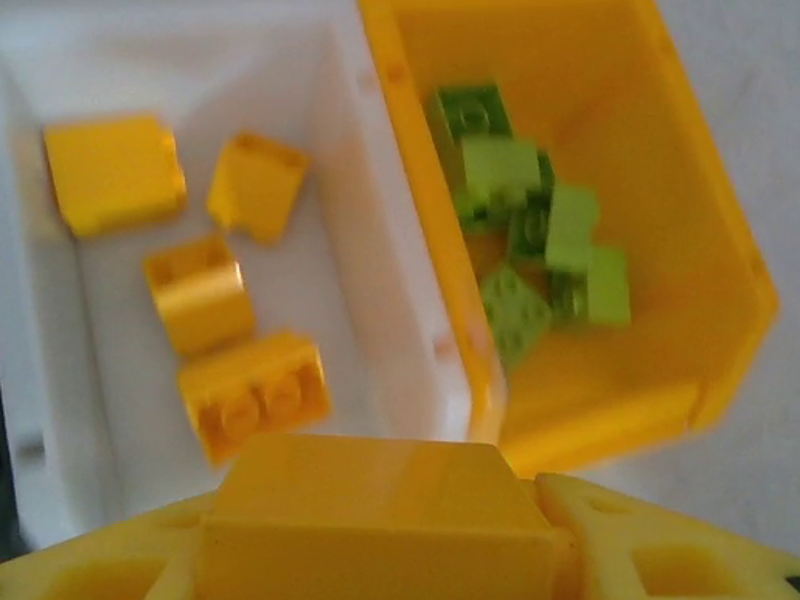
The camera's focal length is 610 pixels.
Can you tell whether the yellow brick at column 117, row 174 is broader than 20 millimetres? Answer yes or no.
yes
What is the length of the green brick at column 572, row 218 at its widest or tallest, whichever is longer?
Looks like 34 millimetres.
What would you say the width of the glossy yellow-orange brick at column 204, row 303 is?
Close to 31 millimetres.
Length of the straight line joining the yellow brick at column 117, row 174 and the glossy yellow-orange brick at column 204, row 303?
It's about 55 millimetres.
